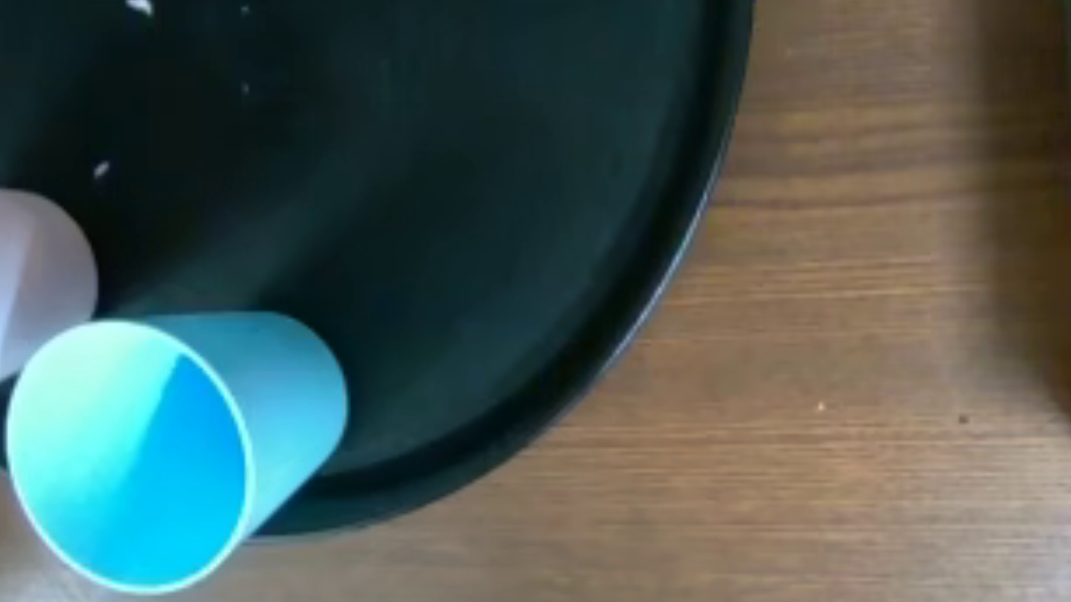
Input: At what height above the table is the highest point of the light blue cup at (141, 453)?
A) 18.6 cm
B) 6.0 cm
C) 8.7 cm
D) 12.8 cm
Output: C) 8.7 cm
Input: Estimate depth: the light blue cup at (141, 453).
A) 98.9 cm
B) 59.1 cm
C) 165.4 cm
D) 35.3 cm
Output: D) 35.3 cm
